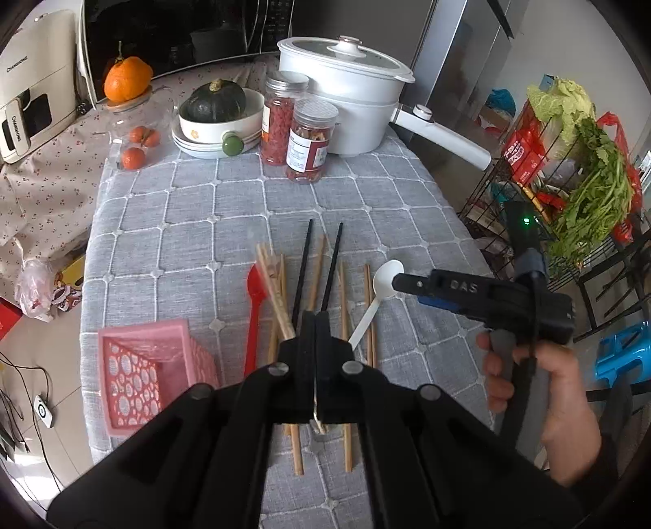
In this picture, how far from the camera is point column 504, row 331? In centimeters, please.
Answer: 14.0 centimeters
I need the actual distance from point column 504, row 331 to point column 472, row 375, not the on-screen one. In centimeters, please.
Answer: 14.5 centimeters
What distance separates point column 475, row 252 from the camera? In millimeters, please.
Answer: 353 millimeters
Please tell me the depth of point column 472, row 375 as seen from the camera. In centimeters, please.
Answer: 23.9 centimeters
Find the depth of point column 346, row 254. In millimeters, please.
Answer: 311 millimeters
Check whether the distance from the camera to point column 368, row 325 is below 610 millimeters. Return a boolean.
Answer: true
